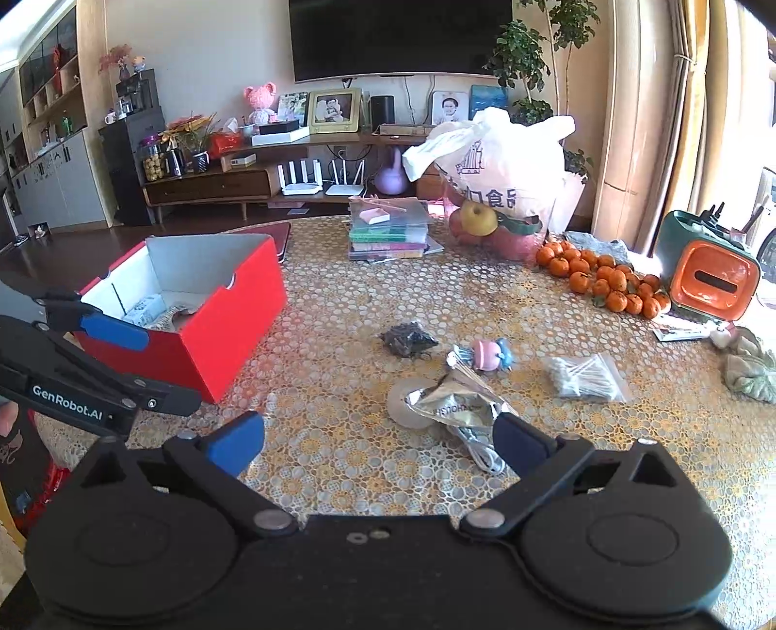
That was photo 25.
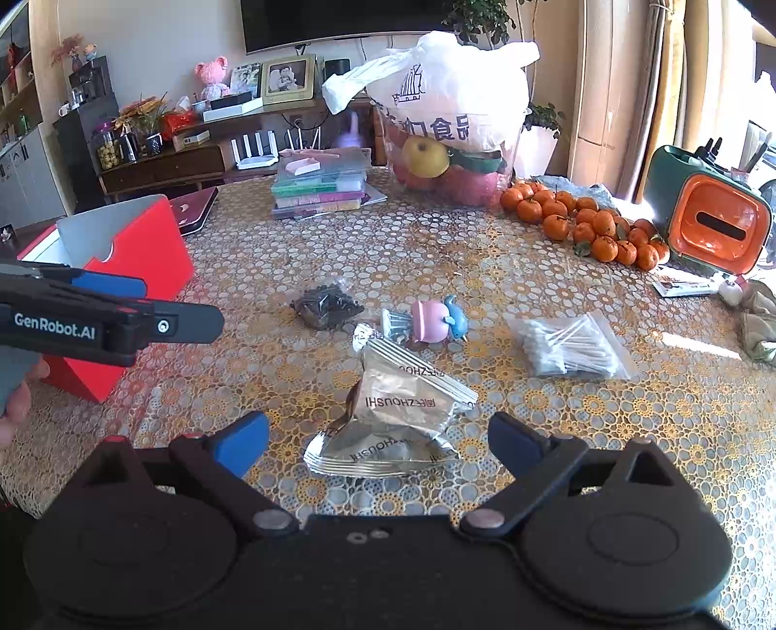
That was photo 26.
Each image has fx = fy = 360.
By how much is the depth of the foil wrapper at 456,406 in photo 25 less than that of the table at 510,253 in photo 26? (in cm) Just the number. 8.3
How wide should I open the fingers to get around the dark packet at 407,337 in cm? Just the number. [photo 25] 4.7
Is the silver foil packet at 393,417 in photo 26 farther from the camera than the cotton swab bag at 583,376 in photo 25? no
